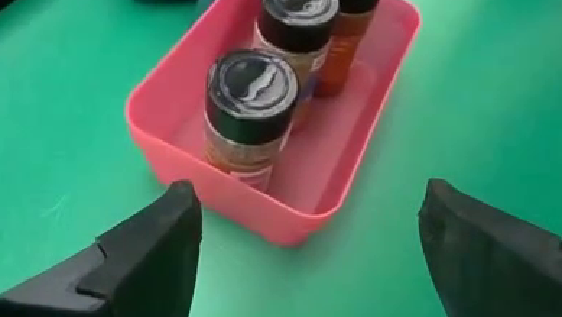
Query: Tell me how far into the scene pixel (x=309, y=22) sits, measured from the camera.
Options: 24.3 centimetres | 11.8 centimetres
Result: 24.3 centimetres
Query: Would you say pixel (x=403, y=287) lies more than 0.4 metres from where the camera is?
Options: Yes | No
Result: No
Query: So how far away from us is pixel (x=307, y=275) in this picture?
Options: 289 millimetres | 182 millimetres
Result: 289 millimetres
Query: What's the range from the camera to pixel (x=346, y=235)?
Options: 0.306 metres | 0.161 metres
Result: 0.306 metres
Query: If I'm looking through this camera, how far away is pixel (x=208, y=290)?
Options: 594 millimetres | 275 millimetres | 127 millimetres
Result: 275 millimetres
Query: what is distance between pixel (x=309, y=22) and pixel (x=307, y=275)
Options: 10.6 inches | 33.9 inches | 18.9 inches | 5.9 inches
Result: 5.9 inches
